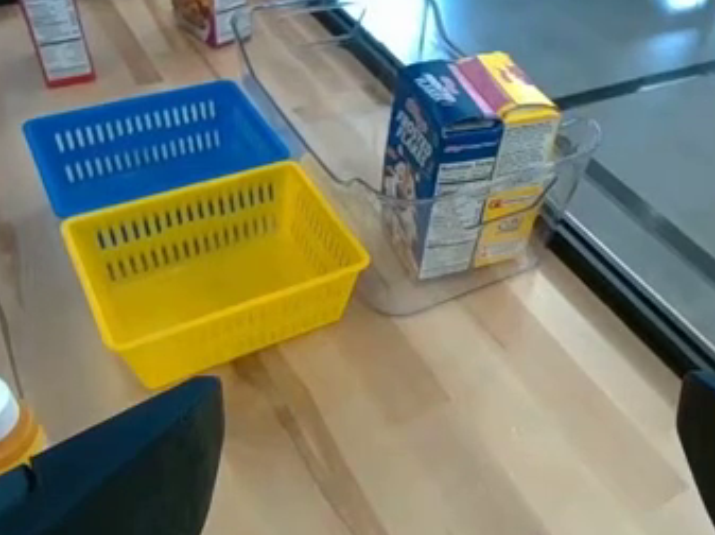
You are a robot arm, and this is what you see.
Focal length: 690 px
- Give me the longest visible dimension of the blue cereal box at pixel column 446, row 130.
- 5.3 inches.
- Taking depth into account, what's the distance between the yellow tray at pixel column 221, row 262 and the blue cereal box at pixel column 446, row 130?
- 7.2 inches.
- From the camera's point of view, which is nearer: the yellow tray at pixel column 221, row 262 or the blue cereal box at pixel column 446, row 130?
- The blue cereal box.
